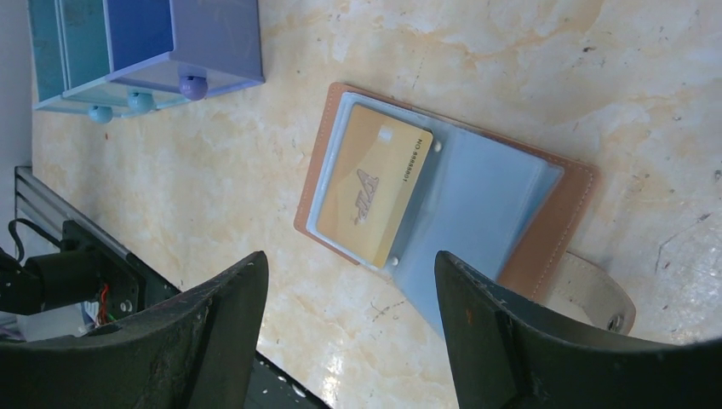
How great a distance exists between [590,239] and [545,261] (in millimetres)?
23

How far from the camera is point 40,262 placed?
15.37 inches

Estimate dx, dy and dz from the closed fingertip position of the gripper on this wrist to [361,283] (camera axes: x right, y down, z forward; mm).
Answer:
(4, 30, 96)

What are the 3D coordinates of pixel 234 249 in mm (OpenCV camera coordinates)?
(-108, 36, 315)

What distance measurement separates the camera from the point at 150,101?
0.303 m

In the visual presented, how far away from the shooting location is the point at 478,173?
0.171 metres

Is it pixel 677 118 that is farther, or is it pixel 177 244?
pixel 177 244

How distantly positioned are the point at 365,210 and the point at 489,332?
0.459 feet

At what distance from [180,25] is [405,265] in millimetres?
193

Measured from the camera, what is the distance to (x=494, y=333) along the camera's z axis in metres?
0.086

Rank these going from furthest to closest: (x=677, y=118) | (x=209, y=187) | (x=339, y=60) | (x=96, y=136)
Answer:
(x=96, y=136), (x=209, y=187), (x=339, y=60), (x=677, y=118)

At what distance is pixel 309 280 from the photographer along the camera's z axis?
27.1 cm

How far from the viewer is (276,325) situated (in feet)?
0.969

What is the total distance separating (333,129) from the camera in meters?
0.233

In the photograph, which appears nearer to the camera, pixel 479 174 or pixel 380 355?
pixel 479 174

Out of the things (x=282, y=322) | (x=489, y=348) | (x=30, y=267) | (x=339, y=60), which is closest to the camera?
(x=489, y=348)

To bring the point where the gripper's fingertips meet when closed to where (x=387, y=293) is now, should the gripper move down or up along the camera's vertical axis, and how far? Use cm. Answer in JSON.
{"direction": "down", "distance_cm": 3.5}

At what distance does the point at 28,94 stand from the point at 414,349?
2.286 feet

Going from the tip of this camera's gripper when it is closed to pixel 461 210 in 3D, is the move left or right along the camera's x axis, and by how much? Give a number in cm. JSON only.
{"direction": "right", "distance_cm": 5.3}

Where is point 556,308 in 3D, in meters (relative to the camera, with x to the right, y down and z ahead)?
(0.097, 0.050, 0.182)

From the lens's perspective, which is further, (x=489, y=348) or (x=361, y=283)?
(x=361, y=283)

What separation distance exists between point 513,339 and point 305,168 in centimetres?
20.7

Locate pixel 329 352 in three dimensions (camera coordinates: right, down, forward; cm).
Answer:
(-2.3, 10.5, 26.7)

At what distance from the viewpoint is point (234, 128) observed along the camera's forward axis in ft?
0.983

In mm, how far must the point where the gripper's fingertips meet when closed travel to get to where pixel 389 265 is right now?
76

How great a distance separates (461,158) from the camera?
183 millimetres

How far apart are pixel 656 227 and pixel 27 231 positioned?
2.597ft
